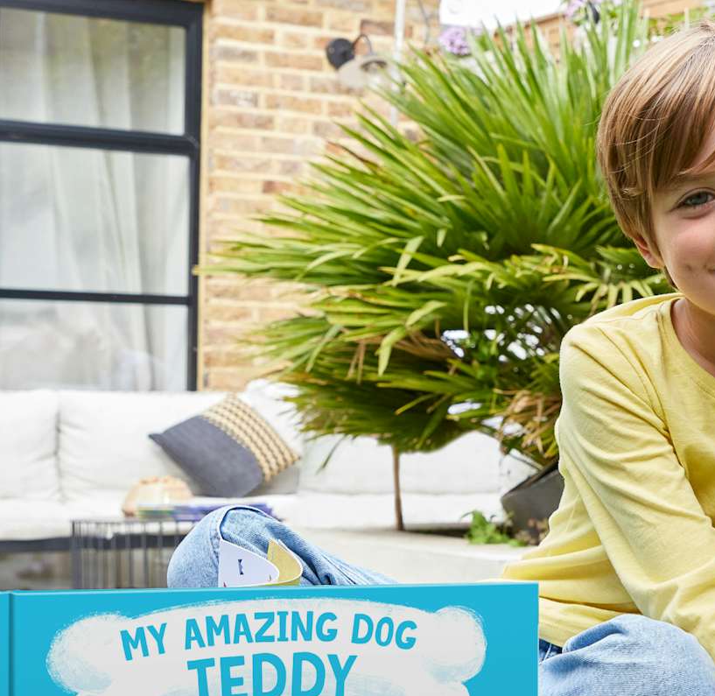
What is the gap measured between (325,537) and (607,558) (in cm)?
302

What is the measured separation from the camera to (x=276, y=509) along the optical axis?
6.63 meters

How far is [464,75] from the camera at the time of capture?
13.2 ft

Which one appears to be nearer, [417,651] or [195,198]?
[417,651]

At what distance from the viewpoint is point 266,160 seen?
883 centimetres

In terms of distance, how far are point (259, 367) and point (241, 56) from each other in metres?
1.72

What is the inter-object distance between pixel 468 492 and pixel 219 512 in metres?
5.83

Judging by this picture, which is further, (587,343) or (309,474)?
(309,474)

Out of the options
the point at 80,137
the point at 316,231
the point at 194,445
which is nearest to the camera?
the point at 316,231

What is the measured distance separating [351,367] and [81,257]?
4907mm

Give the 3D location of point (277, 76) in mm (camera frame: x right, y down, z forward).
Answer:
(-439, -1512, 8834)

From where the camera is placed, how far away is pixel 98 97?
28.6ft

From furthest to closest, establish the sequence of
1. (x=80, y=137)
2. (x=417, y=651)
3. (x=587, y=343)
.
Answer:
(x=80, y=137) > (x=587, y=343) > (x=417, y=651)

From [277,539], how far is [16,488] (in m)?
5.59

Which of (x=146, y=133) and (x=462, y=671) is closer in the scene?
(x=462, y=671)

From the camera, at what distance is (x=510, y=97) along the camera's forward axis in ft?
12.8

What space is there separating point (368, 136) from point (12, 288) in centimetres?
424

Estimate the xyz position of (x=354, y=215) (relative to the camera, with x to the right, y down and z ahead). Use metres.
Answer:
(-0.01, -0.34, 4.05)

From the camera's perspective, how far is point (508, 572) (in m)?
2.17

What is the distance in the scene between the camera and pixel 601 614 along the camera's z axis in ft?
6.34

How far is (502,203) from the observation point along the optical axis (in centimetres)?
379

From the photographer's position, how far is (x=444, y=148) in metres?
4.07

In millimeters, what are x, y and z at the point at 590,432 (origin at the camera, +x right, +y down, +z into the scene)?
(275, 100, 1846)
